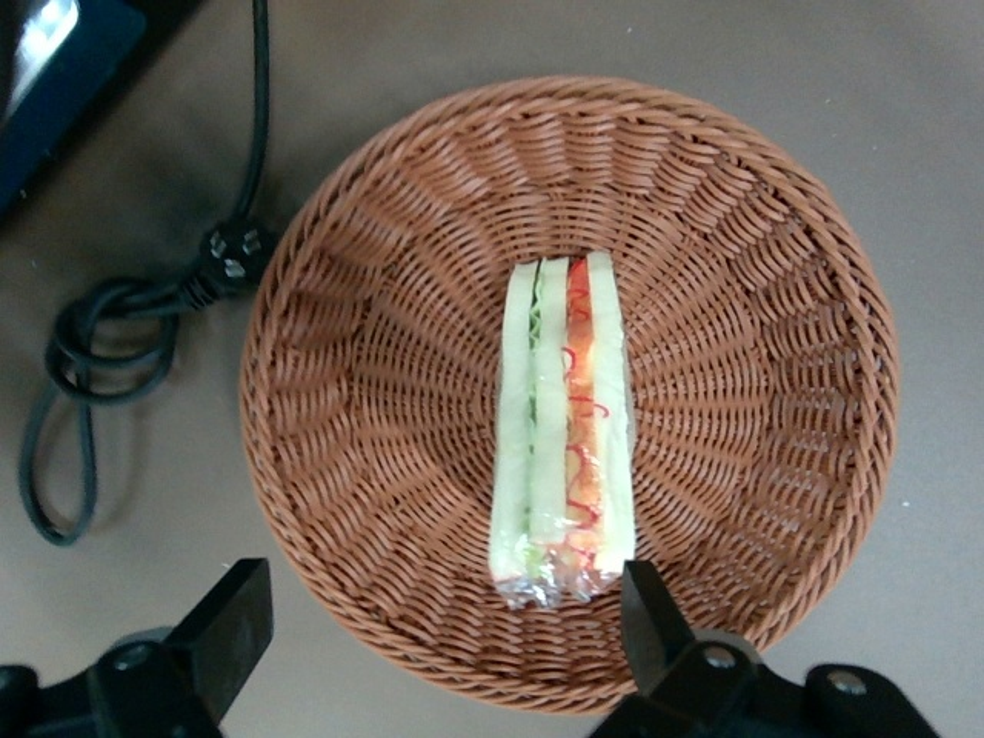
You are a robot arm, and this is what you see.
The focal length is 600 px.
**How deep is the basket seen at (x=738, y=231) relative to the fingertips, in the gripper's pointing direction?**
about 13.0 centimetres

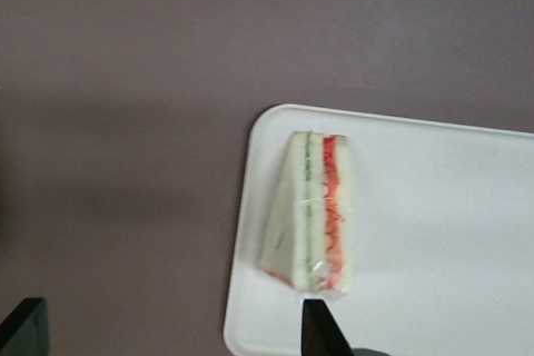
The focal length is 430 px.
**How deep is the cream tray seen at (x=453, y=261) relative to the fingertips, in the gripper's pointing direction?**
about 25.0 centimetres

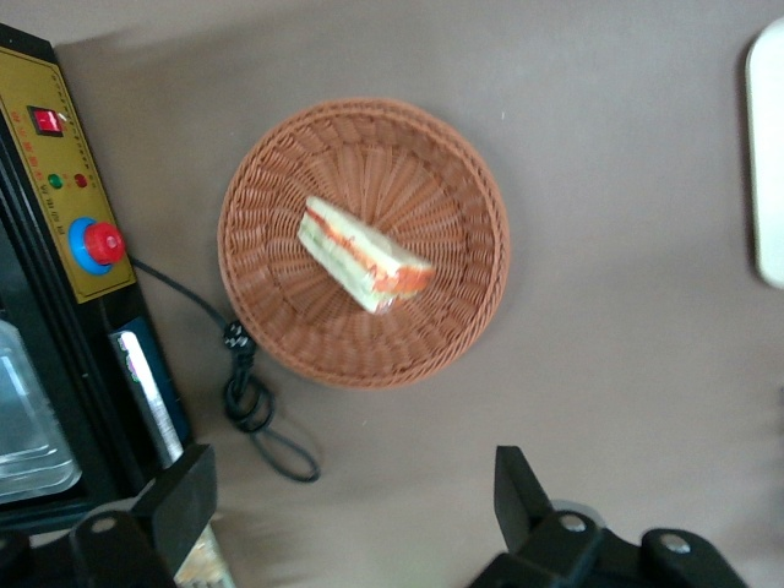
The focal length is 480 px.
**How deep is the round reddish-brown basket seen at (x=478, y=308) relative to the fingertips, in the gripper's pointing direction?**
about 33.1 centimetres

